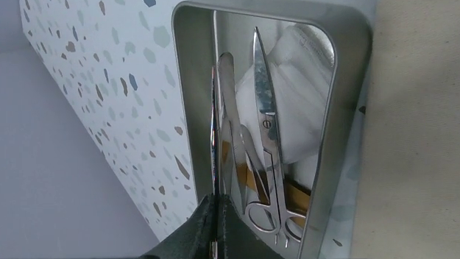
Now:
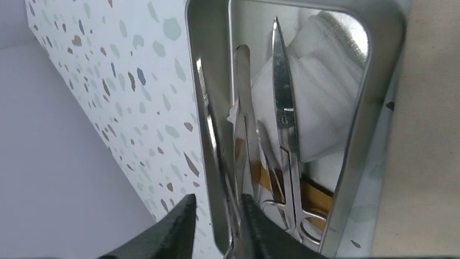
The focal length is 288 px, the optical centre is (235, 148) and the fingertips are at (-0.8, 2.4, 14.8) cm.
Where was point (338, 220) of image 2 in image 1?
[319, 219]
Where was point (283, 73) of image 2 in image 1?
[264, 79]
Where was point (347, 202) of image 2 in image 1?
[326, 202]
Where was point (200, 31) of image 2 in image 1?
[187, 39]
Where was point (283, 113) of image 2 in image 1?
[265, 117]
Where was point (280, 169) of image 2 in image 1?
[265, 171]
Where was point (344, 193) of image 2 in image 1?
[321, 194]
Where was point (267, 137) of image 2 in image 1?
[251, 141]
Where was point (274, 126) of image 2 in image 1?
[257, 129]
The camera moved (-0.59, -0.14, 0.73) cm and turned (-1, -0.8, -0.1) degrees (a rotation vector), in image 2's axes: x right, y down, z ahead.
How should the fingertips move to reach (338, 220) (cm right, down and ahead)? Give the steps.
Match in image 1: (319, 219)
Lens distortion: small
Without the rotation = (319, 219) rotated by (1, 0.8, 0.1) degrees = (323, 214)
Disparity in x = 323 − 338 = -15 px
Pixels from centre = 323 − 235 = 88 px
Depth = (focal length × move right − pixels from centre × move ahead) / disparity = (288 × (-0.59) − 88 × 0.73) / (-15) = (-169.92 − 64.24) / (-15) = -234.16 / (-15) = 15.6 cm
Right of the camera = (x − centre x) × depth / focal length = (338 − 235) × 15.6 / 288 = 5.6 cm
Down from the camera = (y − centre y) × depth / focal length = (220 − 148) × 15.6 / 288 = 3.9 cm
Offset = (right, down, depth) − fingertips = (5.6, 3.9, 15.6) − (-0.8, 2.4, 14.8) = (6.4, 1.5, 0.8) cm
Between the fingers? no
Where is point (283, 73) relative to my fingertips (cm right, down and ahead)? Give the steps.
Match in image 1: (264, 79)
Lens distortion: small
Without the rotation = (264, 79) rotated by (1, 0.8, 0.1) degrees = (268, 74)
Disparity in x = 268 − 283 = -15 px
Pixels from centre = 268 − 235 = 33 px
Depth = (focal length × move right − pixels from centre × move ahead) / disparity = (288 × (-0.59) − 33 × 0.73) / (-15) = (-169.92 − 24.09) / (-15) = -194.01 / (-15) = 12.9 cm
Right of the camera = (x − centre x) × depth / focal length = (283 − 235) × 12.9 / 288 = 2.2 cm
Down from the camera = (y − centre y) × depth / focal length = (73 − 148) × 12.9 / 288 = -3.4 cm
Offset = (right, down, depth) − fingertips = (2.2, -3.4, 12.9) − (-0.8, 2.4, 14.8) = (3.0, -5.8, -1.9) cm
Between the fingers? no
